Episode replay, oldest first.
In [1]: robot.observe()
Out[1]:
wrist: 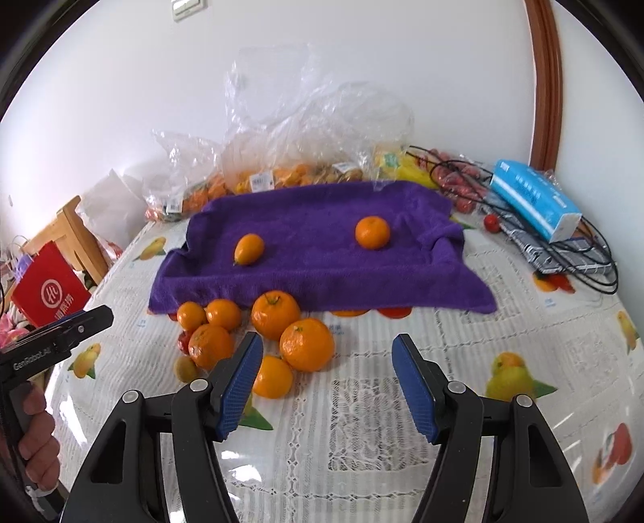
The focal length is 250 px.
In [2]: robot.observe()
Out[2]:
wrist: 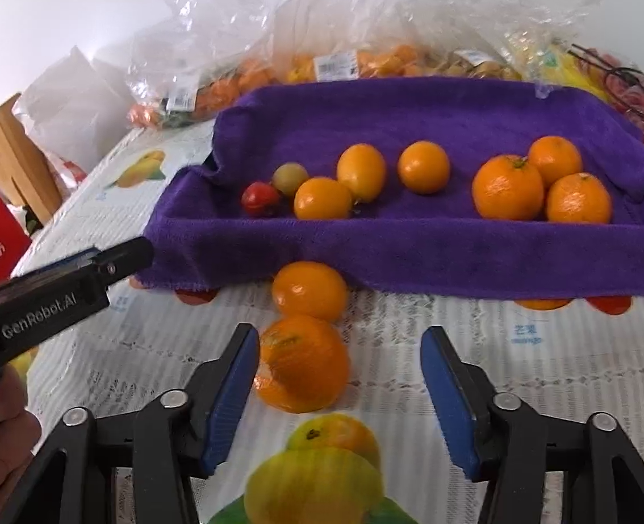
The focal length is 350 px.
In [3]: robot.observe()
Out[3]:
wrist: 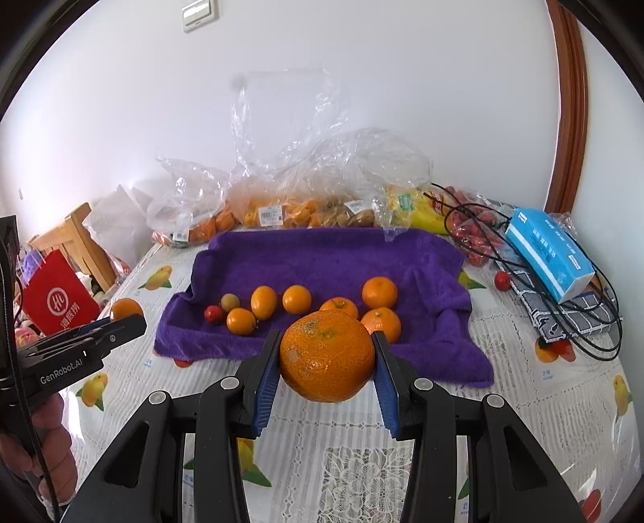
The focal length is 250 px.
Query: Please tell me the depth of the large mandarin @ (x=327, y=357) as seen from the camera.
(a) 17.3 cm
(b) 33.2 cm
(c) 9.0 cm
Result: c
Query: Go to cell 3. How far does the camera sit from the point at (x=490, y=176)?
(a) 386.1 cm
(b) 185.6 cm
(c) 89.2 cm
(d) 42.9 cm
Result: d
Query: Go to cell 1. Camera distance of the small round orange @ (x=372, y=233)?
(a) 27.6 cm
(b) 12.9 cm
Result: a
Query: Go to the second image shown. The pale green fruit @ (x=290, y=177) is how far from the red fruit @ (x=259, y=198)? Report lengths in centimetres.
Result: 2.7 cm
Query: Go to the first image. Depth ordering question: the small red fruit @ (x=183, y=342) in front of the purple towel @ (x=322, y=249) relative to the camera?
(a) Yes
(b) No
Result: a
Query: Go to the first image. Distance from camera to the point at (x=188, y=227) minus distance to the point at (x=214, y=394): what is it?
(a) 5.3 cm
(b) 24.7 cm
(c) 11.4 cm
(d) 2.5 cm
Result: b
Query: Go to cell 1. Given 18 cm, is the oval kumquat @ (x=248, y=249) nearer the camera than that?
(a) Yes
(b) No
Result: b
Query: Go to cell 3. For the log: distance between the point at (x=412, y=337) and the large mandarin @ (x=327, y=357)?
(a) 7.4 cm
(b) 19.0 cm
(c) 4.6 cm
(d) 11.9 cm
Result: b
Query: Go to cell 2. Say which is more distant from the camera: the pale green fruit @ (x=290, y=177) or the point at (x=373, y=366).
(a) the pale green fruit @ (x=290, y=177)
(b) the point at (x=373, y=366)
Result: a
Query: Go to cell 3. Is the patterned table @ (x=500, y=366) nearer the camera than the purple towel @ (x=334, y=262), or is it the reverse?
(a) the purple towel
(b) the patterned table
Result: b
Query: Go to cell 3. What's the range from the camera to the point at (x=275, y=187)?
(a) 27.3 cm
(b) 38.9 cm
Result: b
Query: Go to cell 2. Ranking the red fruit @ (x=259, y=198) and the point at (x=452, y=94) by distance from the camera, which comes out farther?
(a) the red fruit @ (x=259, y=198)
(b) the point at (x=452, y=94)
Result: b
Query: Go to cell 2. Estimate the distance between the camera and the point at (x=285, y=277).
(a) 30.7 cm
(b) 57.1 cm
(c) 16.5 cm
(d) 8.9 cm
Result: c
